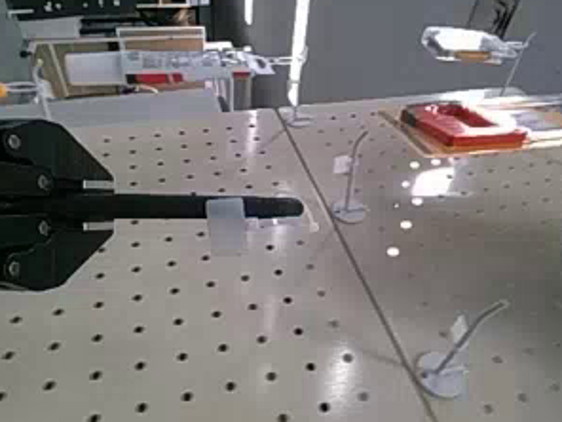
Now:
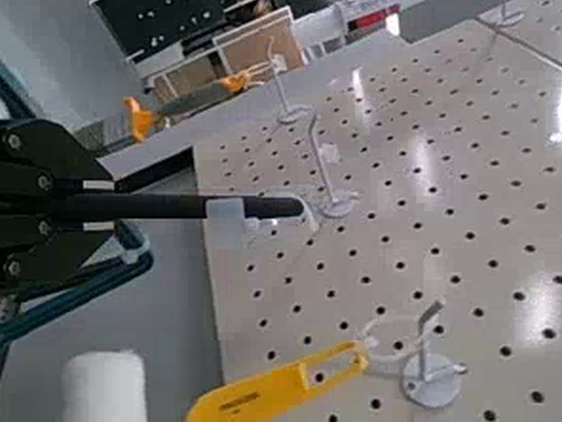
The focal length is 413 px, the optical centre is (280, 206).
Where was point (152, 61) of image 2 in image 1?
[40, 26]
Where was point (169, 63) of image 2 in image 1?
[61, 35]
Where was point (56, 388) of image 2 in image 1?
out of view
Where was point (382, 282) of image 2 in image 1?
[23, 362]
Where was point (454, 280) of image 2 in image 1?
[97, 375]
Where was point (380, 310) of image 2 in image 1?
[3, 396]
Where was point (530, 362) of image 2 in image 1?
out of view
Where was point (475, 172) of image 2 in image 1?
[184, 261]
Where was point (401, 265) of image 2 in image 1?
[57, 346]
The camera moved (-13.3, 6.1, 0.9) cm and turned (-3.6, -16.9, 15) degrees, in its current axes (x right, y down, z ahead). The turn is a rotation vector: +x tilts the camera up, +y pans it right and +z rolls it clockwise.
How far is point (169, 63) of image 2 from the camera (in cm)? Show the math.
In image 1: (61, 35)
Lens distortion: small
Without the rotation = (61, 35) rotated by (3.6, 16.9, -15) degrees = (160, 68)
Disparity in x = 160 - 169 = -9 px, too small to triangulate
Estimated depth ~ 473.4 cm
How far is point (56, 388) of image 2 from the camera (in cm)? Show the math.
In image 1: out of view, so can't triangulate
Estimated depth ~ 38.8 cm
